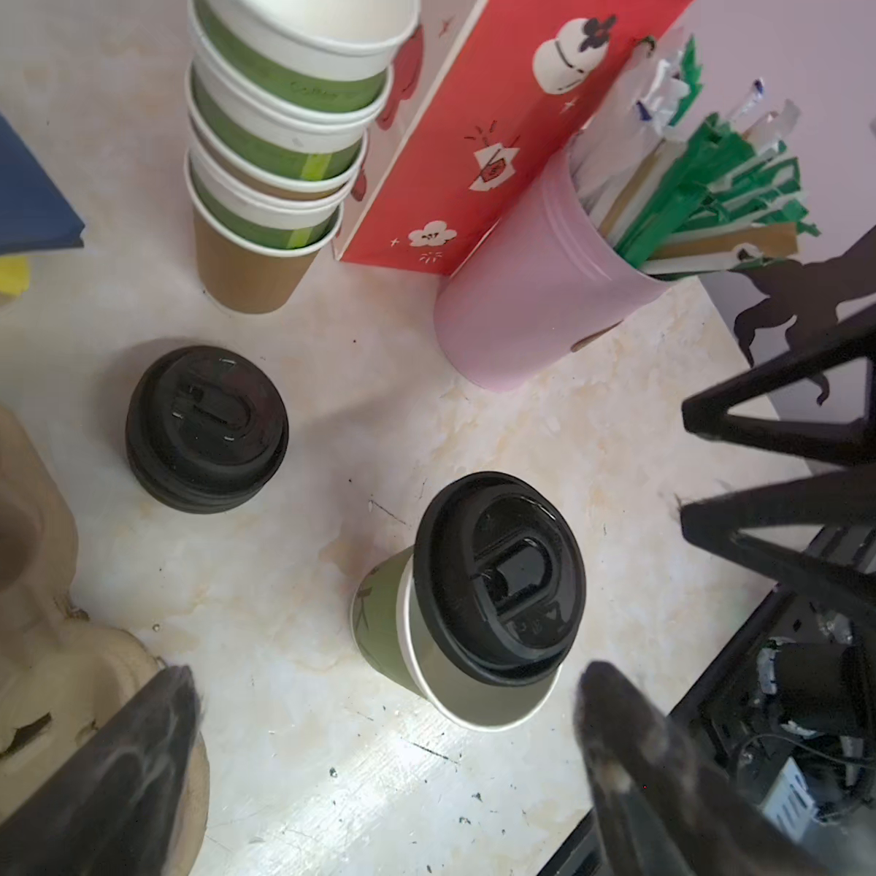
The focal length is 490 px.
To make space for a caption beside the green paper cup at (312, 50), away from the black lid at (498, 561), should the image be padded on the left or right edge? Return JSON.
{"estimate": "left"}

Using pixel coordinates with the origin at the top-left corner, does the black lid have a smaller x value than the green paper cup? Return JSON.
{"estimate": "no"}

